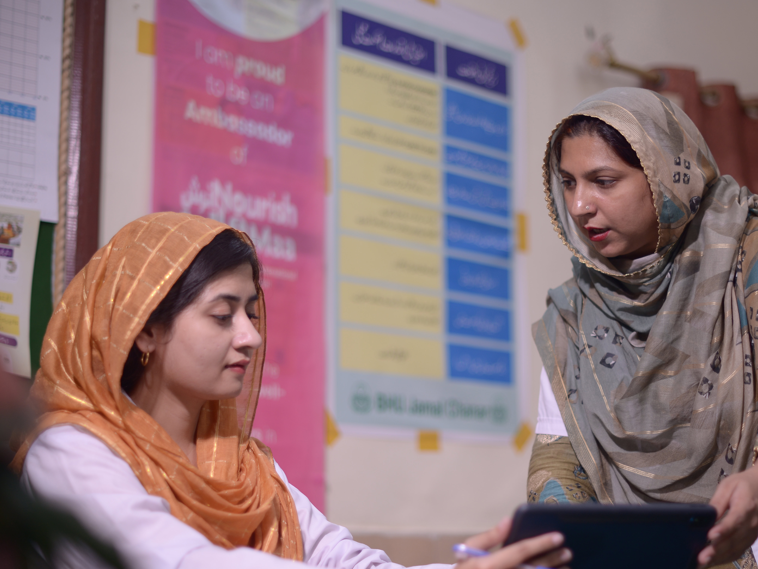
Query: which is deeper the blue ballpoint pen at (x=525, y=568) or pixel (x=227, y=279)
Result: pixel (x=227, y=279)
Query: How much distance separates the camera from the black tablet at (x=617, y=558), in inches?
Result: approx. 62.1 inches
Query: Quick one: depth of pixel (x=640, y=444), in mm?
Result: approx. 2253 millimetres
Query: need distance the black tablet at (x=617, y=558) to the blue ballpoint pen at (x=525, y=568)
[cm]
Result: approx. 11.2 centimetres
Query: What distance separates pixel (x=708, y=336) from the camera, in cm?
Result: approx. 220.2 centimetres
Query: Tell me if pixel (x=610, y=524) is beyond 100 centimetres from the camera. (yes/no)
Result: yes
